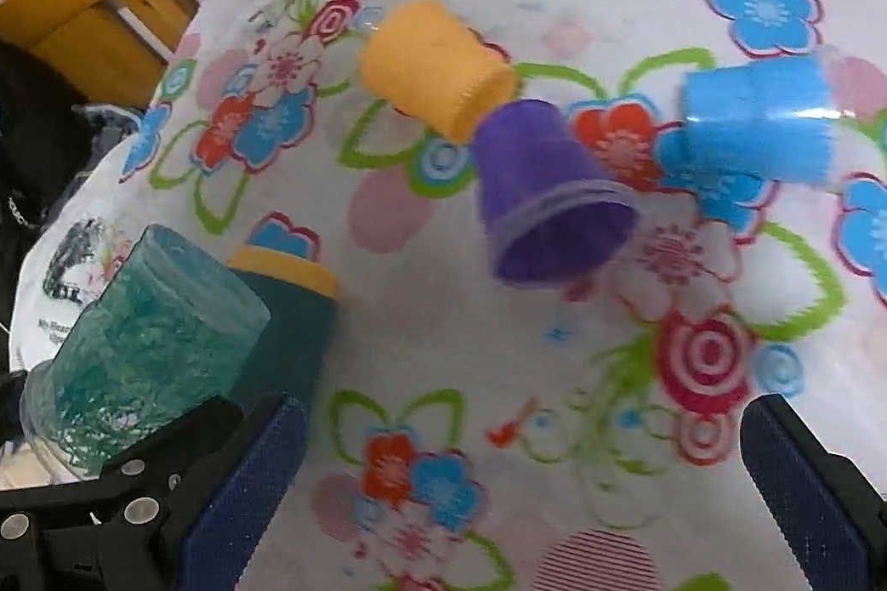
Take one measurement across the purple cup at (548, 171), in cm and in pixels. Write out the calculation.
Physical size: about 9.1 cm
Endpoints: (531, 100), (574, 280)
Apparent size = sqrt((574 - 531)^2 + (280 - 100)^2) = 185 px
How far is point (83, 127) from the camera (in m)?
0.73
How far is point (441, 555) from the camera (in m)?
0.23
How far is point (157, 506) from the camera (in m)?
0.06
